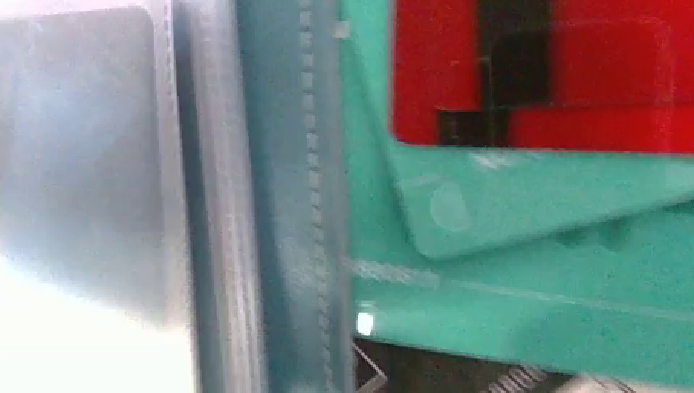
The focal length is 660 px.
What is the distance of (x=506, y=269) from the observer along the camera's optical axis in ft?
0.324

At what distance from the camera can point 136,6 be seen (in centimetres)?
9.3

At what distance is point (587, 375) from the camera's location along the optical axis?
0.334 ft

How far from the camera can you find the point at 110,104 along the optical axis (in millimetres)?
96

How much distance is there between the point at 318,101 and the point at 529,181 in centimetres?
3.3

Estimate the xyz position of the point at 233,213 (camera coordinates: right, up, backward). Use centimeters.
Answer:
(-1.7, -0.3, -9.8)

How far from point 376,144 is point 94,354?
57 mm

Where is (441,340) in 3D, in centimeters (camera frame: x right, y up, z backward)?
(1.5, -2.3, -10.4)

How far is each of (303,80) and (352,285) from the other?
3.3cm

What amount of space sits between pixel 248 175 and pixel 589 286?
0.173ft

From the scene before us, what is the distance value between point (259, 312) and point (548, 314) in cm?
4.4

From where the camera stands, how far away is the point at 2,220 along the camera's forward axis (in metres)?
0.104

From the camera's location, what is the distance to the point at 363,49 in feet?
0.318

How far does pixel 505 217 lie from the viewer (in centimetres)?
9.6

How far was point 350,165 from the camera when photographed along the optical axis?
101 millimetres

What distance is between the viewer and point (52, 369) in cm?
10.8

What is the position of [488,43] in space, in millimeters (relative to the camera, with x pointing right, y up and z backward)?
(19, 21, -91)

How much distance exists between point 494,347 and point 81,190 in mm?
68
